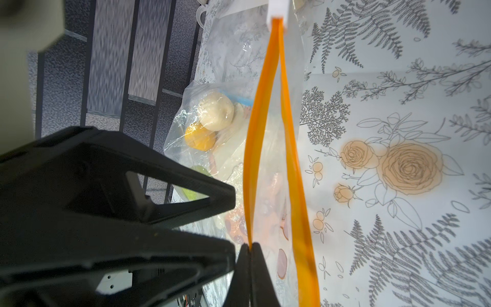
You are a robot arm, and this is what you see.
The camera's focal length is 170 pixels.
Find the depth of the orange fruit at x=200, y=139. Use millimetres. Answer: 345 mm
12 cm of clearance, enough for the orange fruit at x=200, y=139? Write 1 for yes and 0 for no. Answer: 1
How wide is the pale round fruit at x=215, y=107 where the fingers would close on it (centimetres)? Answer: 6.9 cm
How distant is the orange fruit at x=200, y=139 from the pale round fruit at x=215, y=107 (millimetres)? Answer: 70 mm
